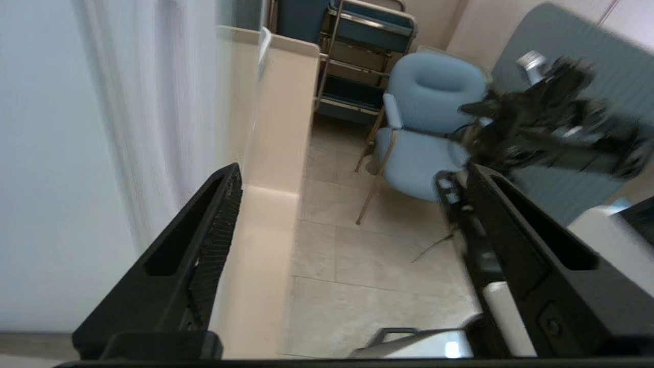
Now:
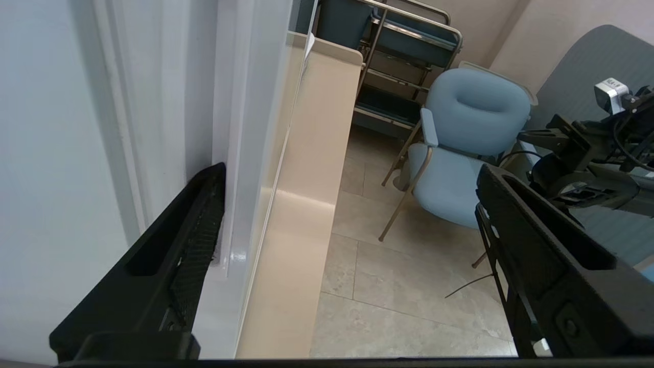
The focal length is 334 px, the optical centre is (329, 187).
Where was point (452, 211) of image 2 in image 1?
[421, 188]
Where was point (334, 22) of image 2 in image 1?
[292, 16]
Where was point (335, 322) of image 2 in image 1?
[321, 304]
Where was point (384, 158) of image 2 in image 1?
[355, 145]
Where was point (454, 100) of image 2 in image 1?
[415, 83]
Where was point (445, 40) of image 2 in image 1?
[402, 26]
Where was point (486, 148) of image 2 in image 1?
[449, 126]
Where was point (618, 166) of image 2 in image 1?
[543, 129]
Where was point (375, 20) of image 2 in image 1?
[332, 12]
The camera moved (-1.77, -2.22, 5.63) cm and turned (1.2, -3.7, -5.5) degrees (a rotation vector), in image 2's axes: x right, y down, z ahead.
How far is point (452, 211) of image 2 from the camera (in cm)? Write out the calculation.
Match in image 1: (421, 188)
Lens distortion: small
Corrected for the turn = (421, 188) rotated by (-1.2, 3.7, 5.5) degrees = (444, 205)
Parallax in x = 444 - 452 = -8 px, too small to triangulate
Estimated depth ≈ 139.2 cm
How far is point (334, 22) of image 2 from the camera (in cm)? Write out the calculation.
Match in image 1: (292, 16)
Lens distortion: small
Corrected for the turn = (292, 16) rotated by (-1.2, 3.7, 5.5) degrees = (330, 24)
Parallax in x = 330 - 334 = -4 px, too small to triangulate
Estimated depth ≈ 175.3 cm
